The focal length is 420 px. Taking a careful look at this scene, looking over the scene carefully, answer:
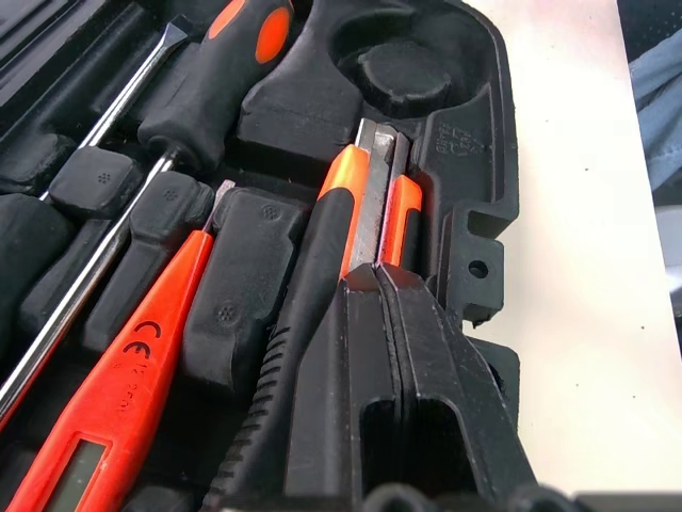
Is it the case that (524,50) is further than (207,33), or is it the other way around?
(524,50)

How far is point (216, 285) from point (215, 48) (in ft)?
0.279

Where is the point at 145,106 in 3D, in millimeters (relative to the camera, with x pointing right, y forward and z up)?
(-63, 137, 50)

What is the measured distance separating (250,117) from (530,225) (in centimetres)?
10.3

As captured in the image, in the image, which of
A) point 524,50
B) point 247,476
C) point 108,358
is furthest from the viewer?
point 524,50

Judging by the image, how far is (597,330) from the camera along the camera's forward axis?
0.437ft

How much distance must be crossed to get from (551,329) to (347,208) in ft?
0.248

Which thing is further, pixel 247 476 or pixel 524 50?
pixel 524 50

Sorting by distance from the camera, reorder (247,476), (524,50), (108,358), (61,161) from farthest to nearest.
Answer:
(524,50) → (61,161) → (108,358) → (247,476)

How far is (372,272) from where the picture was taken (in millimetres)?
101

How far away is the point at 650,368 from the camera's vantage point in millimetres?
128

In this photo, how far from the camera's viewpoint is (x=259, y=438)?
0.074m

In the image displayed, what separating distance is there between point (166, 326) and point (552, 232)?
5.12 inches

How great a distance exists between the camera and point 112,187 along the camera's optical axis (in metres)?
0.112

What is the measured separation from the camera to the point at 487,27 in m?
0.150

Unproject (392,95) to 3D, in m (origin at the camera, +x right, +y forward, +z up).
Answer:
(0.019, 0.149, 0.058)

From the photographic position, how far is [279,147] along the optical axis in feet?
0.424

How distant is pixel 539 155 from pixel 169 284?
0.146 m

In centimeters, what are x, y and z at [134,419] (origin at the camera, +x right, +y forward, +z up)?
(-4.2, 8.6, -3.3)

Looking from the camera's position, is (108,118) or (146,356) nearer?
(146,356)

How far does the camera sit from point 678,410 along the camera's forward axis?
0.396 feet

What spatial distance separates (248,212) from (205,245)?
0.014 m

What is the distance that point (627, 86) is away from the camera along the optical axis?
7.57 inches
